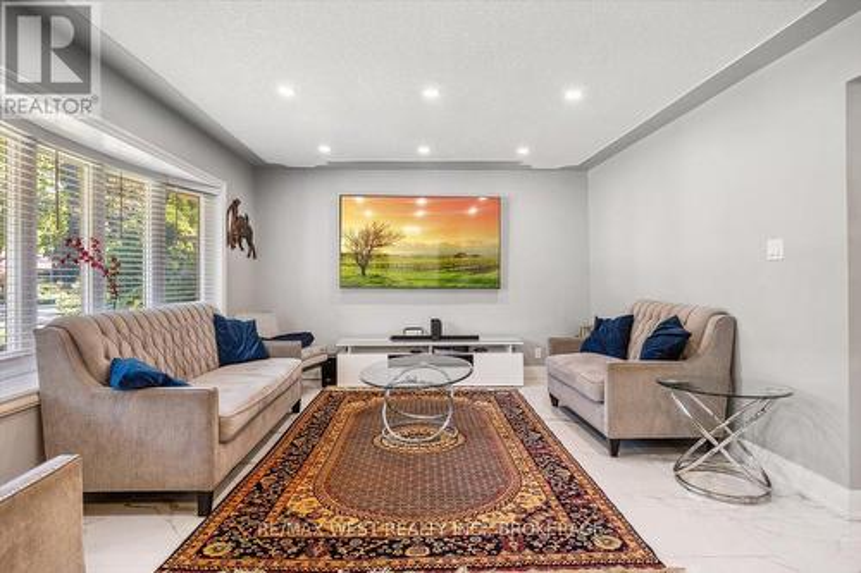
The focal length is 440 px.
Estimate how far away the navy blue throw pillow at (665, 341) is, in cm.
299.6
